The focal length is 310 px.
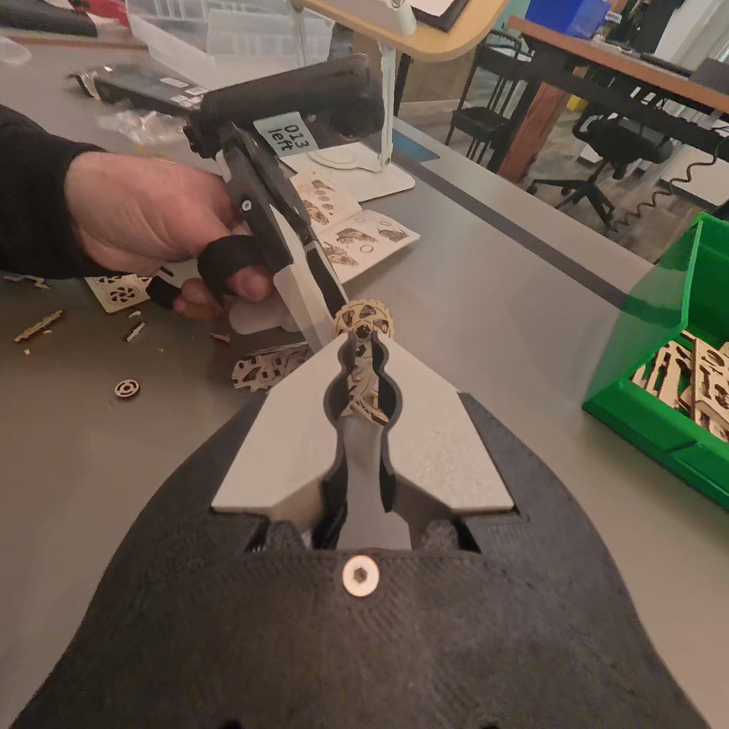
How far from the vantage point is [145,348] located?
222mm

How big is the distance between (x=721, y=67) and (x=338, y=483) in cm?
181.9

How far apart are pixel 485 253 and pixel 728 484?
310 mm

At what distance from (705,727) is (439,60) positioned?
425 mm

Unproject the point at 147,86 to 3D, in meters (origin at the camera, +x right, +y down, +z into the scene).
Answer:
(-0.302, -0.386, 0.424)

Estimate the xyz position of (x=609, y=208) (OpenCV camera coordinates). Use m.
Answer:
(1.846, -1.174, 2.304)

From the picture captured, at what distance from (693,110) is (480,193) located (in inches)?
53.42

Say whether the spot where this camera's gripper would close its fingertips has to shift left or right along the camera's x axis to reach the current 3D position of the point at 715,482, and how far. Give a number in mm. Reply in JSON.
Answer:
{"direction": "right", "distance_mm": 251}

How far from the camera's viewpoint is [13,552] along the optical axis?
0.146 meters

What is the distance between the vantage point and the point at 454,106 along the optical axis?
134.55 inches

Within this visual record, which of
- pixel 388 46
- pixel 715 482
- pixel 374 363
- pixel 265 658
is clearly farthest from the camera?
pixel 388 46

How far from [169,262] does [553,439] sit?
31.5 cm

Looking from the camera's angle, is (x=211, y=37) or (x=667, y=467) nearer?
(x=667, y=467)

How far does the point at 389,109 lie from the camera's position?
391mm

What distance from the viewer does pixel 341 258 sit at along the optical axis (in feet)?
0.992

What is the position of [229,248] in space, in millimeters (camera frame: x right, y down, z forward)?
(-75, -64, 169)

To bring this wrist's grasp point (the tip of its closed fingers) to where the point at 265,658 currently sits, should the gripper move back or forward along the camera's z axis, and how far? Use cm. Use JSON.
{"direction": "back", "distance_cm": 11.1}

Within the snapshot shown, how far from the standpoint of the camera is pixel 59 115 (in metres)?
0.381

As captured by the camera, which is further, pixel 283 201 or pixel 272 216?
pixel 283 201

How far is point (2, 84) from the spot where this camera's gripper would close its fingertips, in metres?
0.638

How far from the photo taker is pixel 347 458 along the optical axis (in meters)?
0.205

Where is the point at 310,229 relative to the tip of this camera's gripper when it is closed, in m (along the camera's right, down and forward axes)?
(-0.043, -0.091, 0.087)

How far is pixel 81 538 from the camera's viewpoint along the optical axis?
0.154m

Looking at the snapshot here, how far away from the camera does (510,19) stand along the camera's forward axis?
121.8cm

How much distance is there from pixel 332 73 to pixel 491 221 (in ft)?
1.164

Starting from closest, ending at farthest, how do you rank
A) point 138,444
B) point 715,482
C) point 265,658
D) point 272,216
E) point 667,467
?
1. point 265,658
2. point 272,216
3. point 138,444
4. point 715,482
5. point 667,467

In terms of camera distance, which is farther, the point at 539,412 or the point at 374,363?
the point at 539,412
